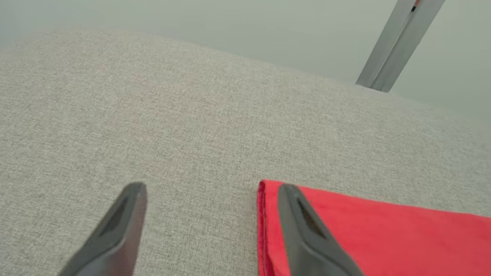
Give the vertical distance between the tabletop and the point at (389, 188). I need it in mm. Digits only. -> 0
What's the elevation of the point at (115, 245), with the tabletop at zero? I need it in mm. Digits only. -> 112
